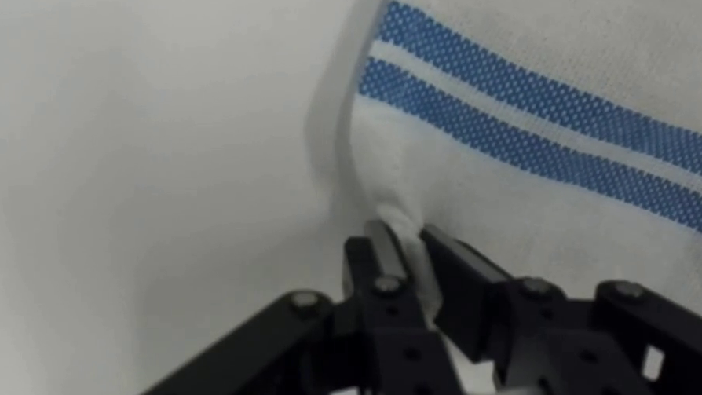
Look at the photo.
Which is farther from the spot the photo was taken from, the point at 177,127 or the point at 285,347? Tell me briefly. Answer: I think the point at 177,127.
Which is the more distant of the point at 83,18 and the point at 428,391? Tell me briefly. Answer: Farther: the point at 83,18
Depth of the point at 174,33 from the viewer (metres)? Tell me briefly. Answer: It's about 0.164 metres away.
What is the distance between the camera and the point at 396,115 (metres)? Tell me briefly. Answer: 0.166 metres.
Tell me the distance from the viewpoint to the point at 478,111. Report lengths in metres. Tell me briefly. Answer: The point at 478,111 sits about 0.165 metres away.
